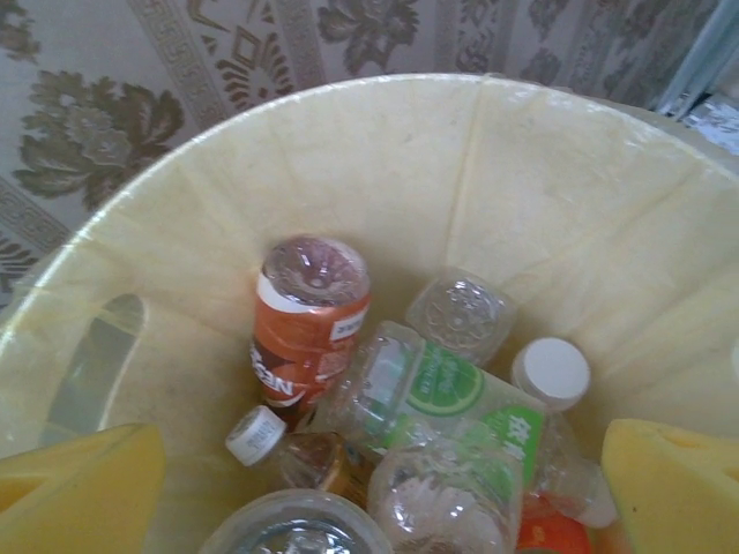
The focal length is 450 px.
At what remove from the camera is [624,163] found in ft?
0.557

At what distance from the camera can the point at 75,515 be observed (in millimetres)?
69

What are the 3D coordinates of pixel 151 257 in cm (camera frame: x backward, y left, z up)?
(-18.3, 9.1, 0.8)

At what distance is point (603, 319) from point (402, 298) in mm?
116

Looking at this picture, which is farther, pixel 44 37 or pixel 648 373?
pixel 648 373

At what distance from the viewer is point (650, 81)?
518mm

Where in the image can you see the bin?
(554, 173)

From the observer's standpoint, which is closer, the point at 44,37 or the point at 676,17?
the point at 44,37

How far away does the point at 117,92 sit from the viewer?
171 mm

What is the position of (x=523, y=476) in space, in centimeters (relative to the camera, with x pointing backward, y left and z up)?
(-21.5, -7.2, -9.5)

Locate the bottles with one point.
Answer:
[450,496]

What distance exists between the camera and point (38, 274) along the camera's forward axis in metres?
0.149

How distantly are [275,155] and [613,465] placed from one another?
6.51 inches

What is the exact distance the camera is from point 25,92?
0.153m

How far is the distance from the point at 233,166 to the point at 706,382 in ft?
0.709

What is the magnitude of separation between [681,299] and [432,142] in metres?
0.124

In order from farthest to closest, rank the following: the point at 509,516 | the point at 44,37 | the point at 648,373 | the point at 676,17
1. the point at 676,17
2. the point at 648,373
3. the point at 509,516
4. the point at 44,37

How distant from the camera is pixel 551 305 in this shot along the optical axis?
25.8 centimetres

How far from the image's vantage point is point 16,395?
142 millimetres
